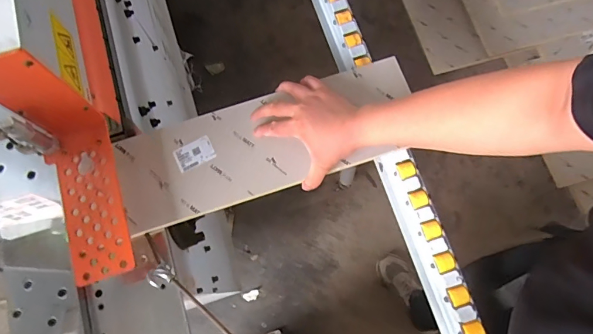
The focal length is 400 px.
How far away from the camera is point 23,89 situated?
1.572 feet

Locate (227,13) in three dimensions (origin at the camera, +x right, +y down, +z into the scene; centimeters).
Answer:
(-30.3, -67.4, 176.1)

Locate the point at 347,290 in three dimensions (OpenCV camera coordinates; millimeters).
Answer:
(186, 449, 1452)

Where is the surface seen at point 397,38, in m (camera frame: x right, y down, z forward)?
(0.483, -0.612, 1.915)

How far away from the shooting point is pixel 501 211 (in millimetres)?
1588

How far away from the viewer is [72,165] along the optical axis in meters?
0.573

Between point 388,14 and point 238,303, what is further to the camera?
point 388,14

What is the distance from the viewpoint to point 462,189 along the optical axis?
1611mm

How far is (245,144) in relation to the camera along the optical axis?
63.3 centimetres

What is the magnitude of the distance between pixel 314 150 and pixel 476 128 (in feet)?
0.693

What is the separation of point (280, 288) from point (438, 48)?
968 millimetres

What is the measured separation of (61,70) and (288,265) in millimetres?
1122

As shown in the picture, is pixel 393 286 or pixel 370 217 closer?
pixel 393 286

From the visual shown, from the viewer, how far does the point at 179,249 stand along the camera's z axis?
0.728 m

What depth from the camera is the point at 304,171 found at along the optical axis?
2.016 ft

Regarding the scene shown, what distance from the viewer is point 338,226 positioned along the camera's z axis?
59.66 inches

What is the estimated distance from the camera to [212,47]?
1723 mm

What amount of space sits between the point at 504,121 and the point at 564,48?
1018 mm

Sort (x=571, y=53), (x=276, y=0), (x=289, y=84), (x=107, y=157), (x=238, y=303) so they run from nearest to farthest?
(x=107, y=157) < (x=289, y=84) < (x=571, y=53) < (x=238, y=303) < (x=276, y=0)

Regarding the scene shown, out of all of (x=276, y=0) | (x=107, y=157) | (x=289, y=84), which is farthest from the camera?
(x=276, y=0)

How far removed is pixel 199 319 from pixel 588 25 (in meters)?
1.588

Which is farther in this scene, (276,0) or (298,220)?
(276,0)

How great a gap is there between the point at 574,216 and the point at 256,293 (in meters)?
1.259
